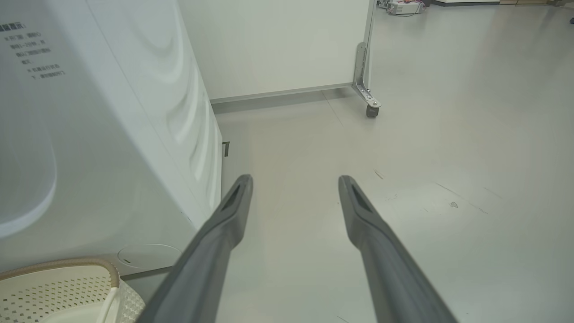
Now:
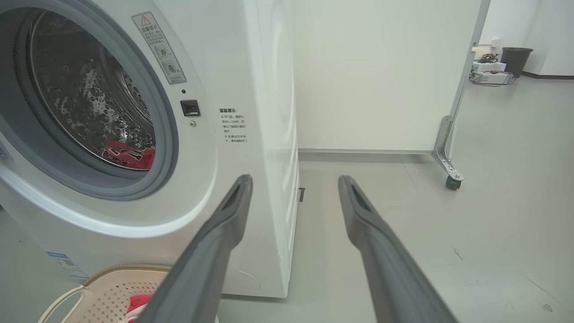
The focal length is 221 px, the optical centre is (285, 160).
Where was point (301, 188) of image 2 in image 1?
[225, 142]
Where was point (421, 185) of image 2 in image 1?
[344, 118]
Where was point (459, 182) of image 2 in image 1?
[377, 109]
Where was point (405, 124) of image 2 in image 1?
[323, 57]
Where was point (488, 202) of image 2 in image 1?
[402, 123]
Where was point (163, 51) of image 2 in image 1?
out of view
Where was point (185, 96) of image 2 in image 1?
out of view
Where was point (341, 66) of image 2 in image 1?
out of view
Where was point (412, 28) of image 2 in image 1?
out of view
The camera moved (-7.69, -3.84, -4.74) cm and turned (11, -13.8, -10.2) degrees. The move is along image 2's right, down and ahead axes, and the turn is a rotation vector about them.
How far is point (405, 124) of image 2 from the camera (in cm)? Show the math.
In image 1: (323, 57)
Lens distortion: small
With the camera's turn undone = (323, 57) rotated by (-11, 13.8, 10.2) degrees = (391, 112)
Disparity in x = 391 − 405 = -14 px
Pixels from centre = 391 − 285 = 106 px
Depth = (focal length × move right − pixels from centre × move ahead) / disparity = (221 × (-7.69) − 106 × (-4.74)) / (-14) = (-1699.49 − (-502.44)) / (-14) = -1197.05 / (-14) = 85.5 cm
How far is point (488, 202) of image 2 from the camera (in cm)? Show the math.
In image 1: (402, 123)
Lens distortion: too large to triangulate
Depth ≈ 72.1 cm
